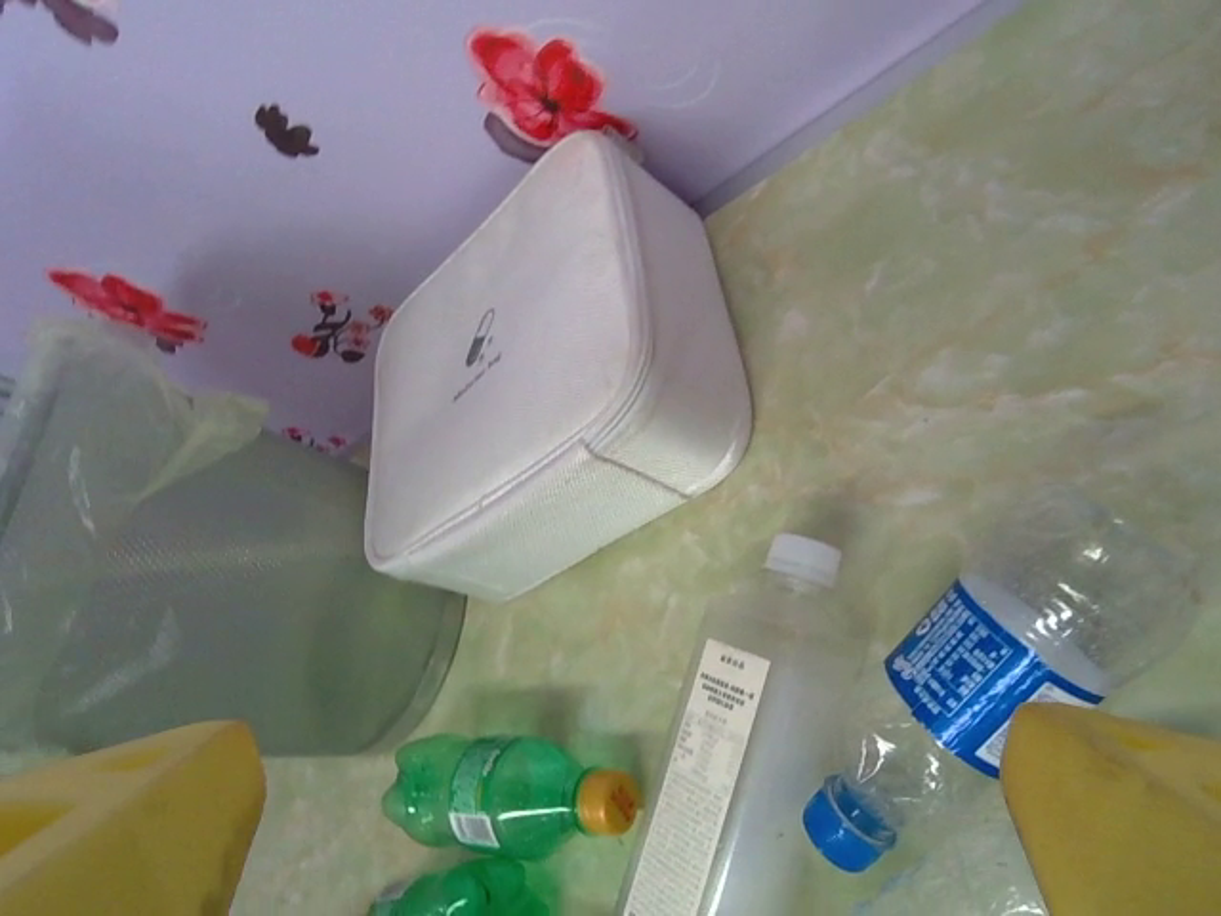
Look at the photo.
Left/right direction to push the white cap at (794,554) to the white box at (561,399): left.
The white box at (561,399) is placed, relative to the blue label at (960,668), to the left in this shot.
the blue label at (960,668) is the destination; in depth from the camera, the white box at (561,399) goes closer
In image terms, the vertical direction the blue label at (960,668) must move to reach the white box at (561,399) is up.
The answer for where the white cap at (794,554) is vertically in the image relative to the white box at (561,399) is down.
